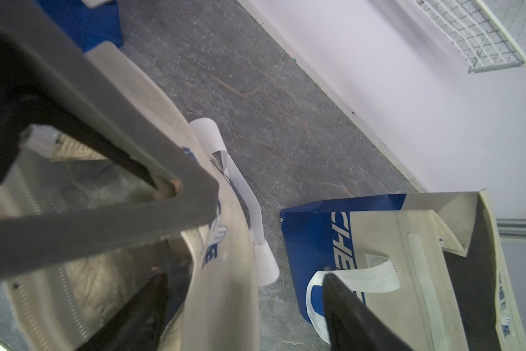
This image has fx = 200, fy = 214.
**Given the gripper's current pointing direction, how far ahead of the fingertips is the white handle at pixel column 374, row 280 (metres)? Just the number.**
0.085

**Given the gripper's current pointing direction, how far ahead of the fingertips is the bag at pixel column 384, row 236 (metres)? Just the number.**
0.100

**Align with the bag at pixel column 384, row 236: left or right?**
right

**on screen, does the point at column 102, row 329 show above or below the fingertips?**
below

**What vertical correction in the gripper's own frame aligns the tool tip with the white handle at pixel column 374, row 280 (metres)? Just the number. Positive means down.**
0.107

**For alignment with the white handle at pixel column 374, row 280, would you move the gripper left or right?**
right

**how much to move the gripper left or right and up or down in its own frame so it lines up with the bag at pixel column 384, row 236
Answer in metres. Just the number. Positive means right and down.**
[0.149, 0.063]

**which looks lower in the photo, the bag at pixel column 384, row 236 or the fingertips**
the fingertips

